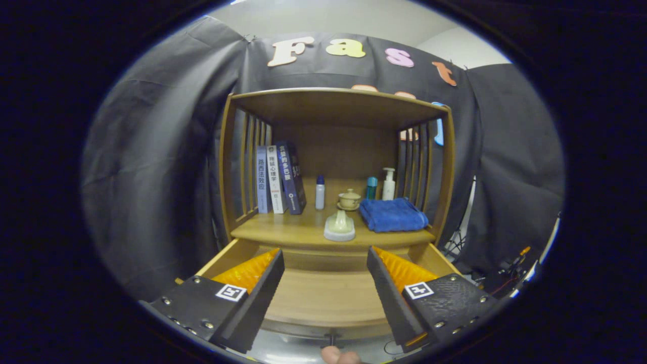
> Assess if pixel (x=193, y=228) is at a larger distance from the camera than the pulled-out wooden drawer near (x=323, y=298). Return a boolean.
true
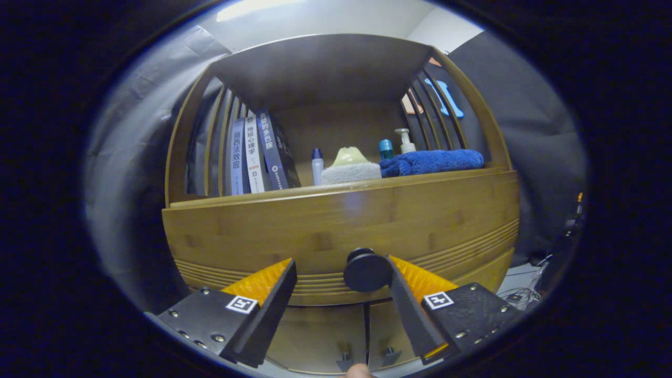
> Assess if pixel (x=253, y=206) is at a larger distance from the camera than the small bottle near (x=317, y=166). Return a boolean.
false
